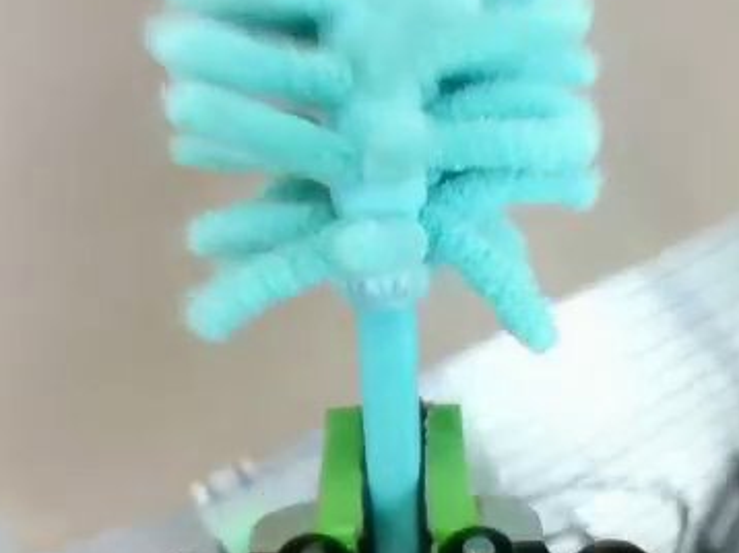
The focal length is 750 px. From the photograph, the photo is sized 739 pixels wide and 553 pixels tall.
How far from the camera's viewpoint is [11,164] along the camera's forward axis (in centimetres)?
37.2

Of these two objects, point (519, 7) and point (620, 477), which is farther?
point (620, 477)

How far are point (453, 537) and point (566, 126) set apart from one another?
0.064m

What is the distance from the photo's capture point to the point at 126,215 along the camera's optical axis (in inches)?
15.49

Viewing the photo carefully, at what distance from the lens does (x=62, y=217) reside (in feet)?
1.266

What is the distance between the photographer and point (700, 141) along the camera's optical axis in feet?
1.478

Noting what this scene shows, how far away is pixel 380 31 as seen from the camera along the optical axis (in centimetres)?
9.2

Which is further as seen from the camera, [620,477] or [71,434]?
[620,477]

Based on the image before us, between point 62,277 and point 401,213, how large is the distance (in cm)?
34.2

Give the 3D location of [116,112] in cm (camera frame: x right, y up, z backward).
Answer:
(-13.5, 8.7, -37.7)

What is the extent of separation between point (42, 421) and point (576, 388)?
0.448 m

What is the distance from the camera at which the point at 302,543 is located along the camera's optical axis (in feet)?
0.355

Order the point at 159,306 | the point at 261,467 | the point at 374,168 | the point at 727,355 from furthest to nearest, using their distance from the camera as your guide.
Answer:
the point at 727,355 → the point at 261,467 → the point at 159,306 → the point at 374,168

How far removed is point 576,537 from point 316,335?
41.9cm

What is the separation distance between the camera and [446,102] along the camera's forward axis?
10.4 cm

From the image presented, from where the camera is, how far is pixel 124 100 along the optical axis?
376mm

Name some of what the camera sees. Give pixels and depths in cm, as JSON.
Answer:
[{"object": "teal fluffy duster", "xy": [368, 79], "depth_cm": 9.4}]

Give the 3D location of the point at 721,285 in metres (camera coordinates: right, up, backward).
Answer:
(0.331, -0.009, -0.653)
